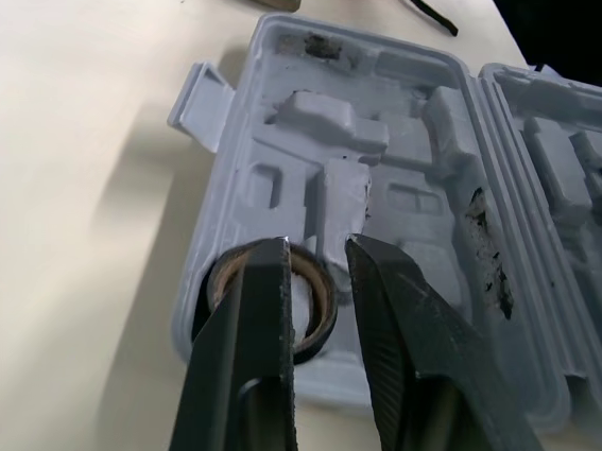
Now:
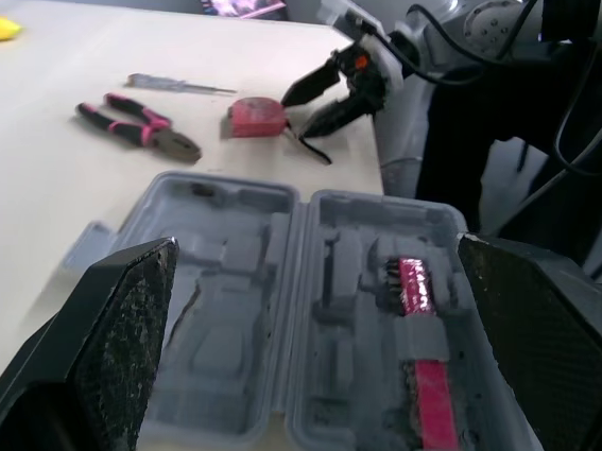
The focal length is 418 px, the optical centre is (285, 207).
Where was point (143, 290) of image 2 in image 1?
on the gripper
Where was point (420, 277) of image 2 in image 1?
out of view
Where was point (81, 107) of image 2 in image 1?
out of view
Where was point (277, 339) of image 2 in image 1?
[524, 264]
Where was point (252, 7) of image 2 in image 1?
out of view
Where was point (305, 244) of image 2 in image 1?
[500, 131]
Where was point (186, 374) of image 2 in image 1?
hidden
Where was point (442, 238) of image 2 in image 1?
out of view
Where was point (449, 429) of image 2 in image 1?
out of view
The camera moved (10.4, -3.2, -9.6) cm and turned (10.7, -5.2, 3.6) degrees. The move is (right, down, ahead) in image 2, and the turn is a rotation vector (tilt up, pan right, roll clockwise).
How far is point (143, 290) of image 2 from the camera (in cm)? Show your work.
Same point in image 1: it moves with the camera, so can't triangulate
Depth ≈ 7.9 cm
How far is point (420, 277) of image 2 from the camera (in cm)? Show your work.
Same point in image 1: out of view, so can't triangulate
Depth ≈ 27.0 cm
